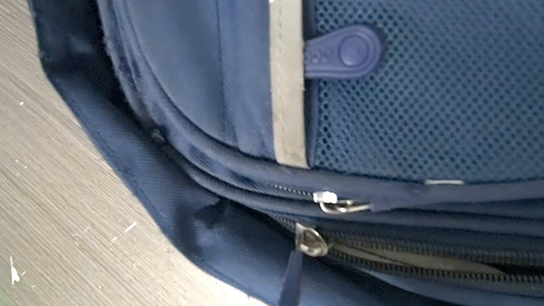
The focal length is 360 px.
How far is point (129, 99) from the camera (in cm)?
14.2
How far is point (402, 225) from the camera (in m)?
0.12
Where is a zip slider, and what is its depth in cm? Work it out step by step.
Pixel: (325, 198)
Edge pixels: (313, 197), (358, 211)
Apparent size = sqrt((358 - 313)**2 + (211 - 197)**2) = 47 px
Physical size ~ 1.6 cm
Depth = focal length * physical size / apparent size = 360 * 1.6 / 47 = 12.3 cm
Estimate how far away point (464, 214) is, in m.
0.12
